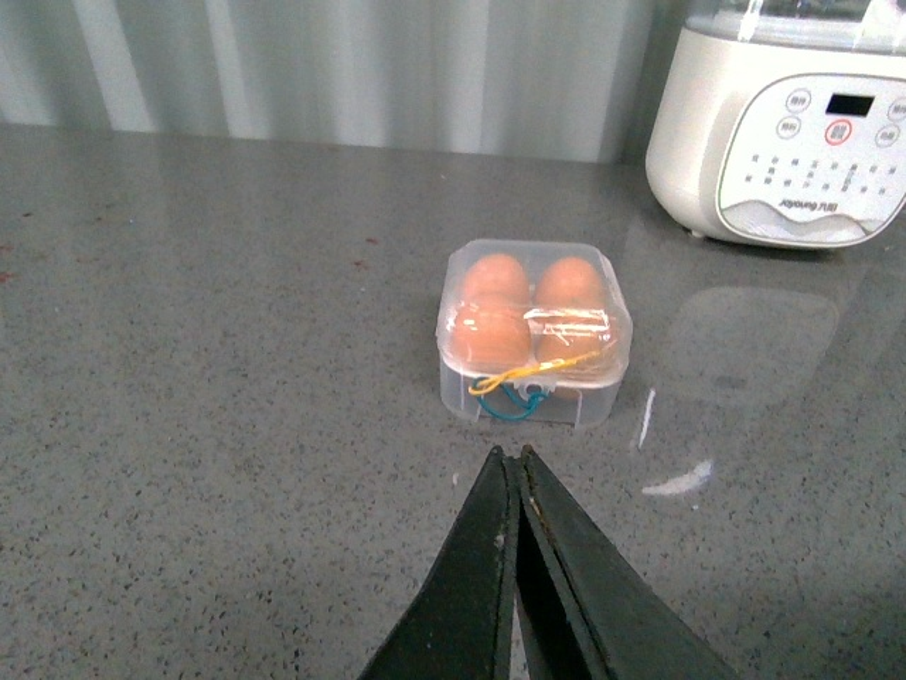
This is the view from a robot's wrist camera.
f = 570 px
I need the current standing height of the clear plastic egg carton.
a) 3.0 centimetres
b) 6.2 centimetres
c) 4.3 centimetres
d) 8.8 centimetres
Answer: b
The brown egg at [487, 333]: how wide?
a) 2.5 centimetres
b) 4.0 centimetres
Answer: b
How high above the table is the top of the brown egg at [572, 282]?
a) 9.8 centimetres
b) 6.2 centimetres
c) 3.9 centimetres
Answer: b
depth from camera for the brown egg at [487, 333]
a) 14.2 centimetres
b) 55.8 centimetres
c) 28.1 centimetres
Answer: c
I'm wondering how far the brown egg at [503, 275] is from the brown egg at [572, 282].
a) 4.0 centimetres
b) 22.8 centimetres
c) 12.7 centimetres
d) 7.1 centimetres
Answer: a
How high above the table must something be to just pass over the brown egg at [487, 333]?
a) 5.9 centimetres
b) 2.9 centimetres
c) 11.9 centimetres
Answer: a
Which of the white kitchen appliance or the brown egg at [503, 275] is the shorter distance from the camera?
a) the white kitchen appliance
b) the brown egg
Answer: b
